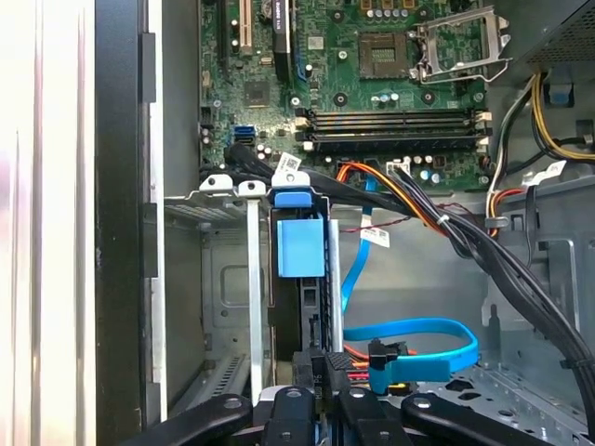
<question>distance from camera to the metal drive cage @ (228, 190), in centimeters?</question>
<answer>~17.0 centimeters</answer>
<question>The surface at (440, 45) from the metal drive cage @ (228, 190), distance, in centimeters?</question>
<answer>~25.5 centimeters</answer>
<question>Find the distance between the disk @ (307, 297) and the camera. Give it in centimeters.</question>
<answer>~17.1 centimeters</answer>
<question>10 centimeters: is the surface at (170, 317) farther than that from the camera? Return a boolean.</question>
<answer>true</answer>
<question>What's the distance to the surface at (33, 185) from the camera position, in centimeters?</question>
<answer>~32.9 centimeters</answer>
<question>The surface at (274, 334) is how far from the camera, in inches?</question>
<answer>~6.7 inches</answer>
